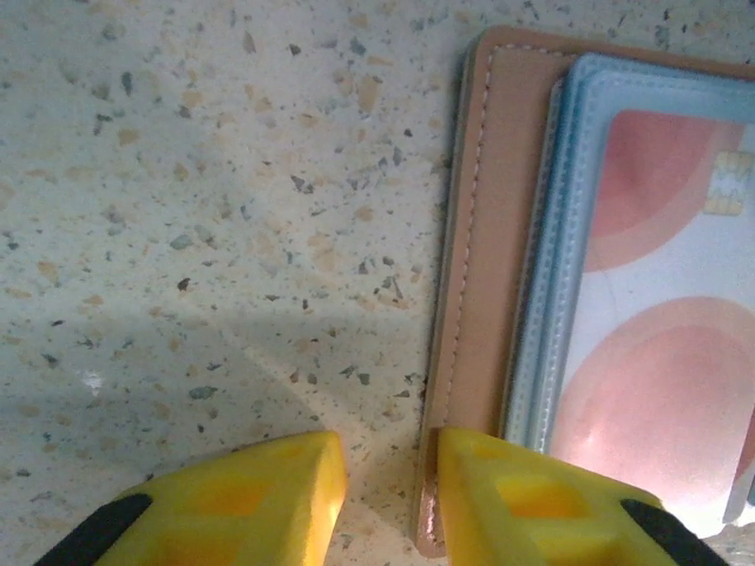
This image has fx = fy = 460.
What's the lateral misalignment of the card holder at (496,237) relative to the jaws? No need to be exact. Say it as you would aloud. Answer: Right twenty millimetres
